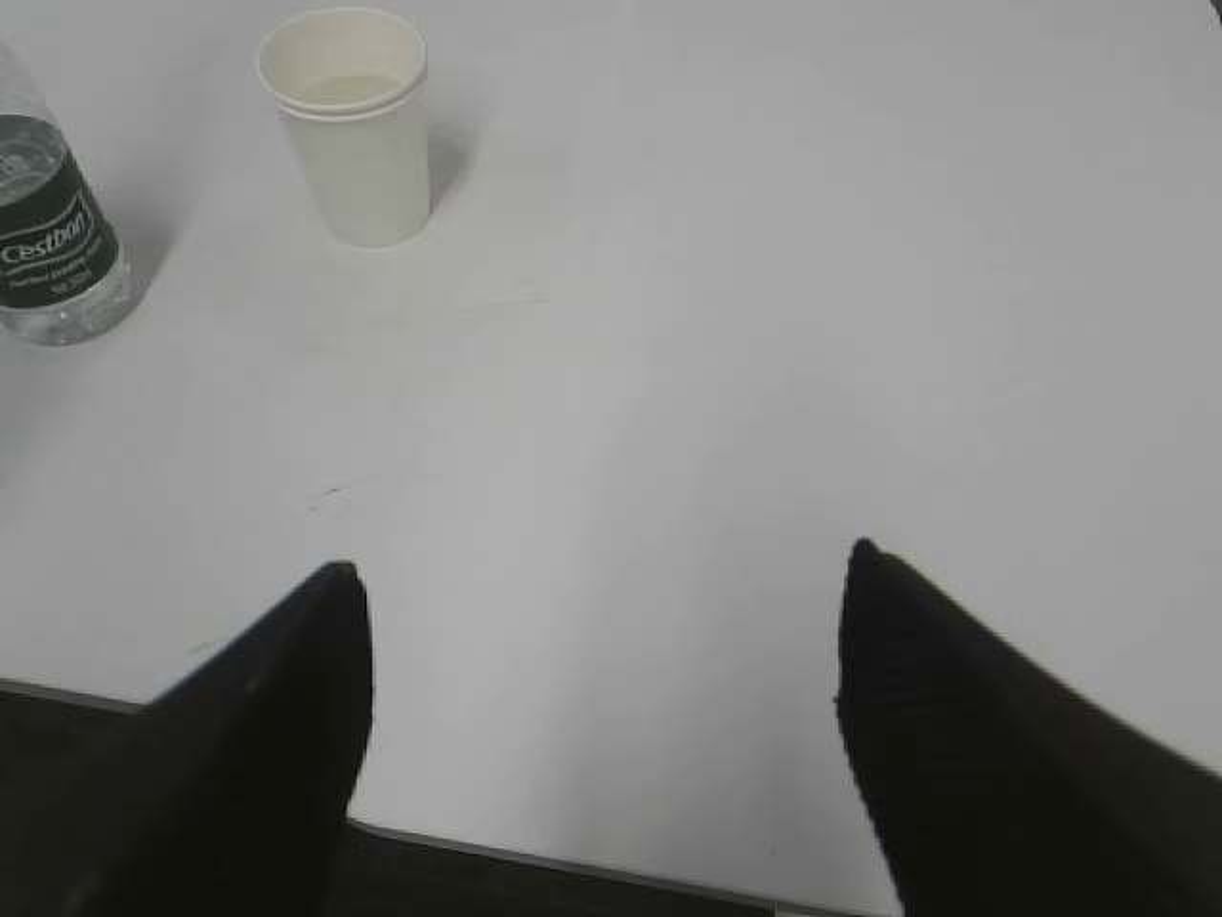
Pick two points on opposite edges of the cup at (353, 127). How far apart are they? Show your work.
Physical size ≈ 5.8 cm
Endpoints: (285, 130), (426, 125)
Apparent size = sqrt((426 - 285)^2 + (130 - 125)^2) = 141 px
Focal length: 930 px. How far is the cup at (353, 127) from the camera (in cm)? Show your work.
Depth = focal length * physical size / apparent size = 930 * 5.8 / 141 = 38.3 cm
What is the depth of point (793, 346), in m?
0.427
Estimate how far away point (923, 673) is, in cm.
9.6
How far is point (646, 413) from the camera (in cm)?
40.3
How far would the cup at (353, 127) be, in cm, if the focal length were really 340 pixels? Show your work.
Depth = focal length * physical size / apparent size = 340 * 5.8 / 141 = 14.0 cm
